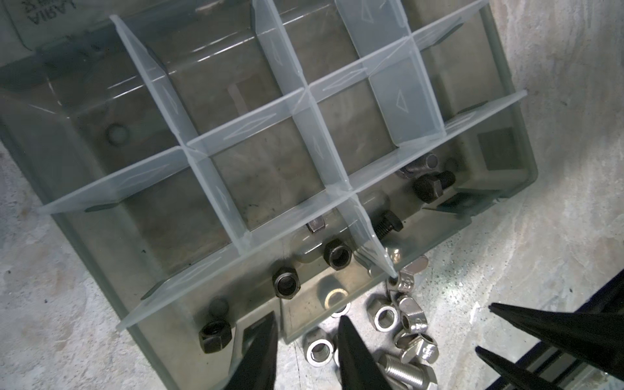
**If I add a logo on one half, which half makes it overlap the small dark nut at <215, 333>, left or right?**
Left.

**Would a small move of the gripper to the camera's left take it farther from the small dark nut at <215, 333>?**
No.

